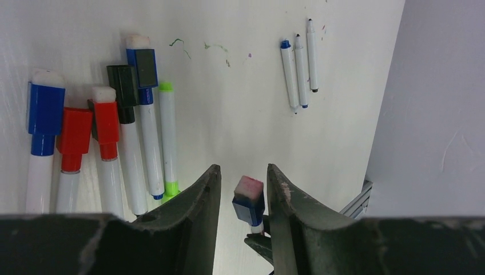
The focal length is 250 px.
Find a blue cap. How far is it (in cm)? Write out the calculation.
Pixel: (46, 100)
Edges: (44, 155), (46, 86)
Span in pixels = √((46 − 44)² + (155 − 86)²) = 69 px
True span ≈ 3.4 cm
Depth = focal length × true span / span in pixels = 250 × 3.4 / 69 = 12.3 cm
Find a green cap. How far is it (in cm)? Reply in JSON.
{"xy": [166, 88], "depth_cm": 16.2}
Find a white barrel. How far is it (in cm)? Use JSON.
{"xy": [39, 176], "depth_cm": 12.3}
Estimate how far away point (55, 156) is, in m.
0.132
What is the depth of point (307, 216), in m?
0.073
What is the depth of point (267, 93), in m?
0.249
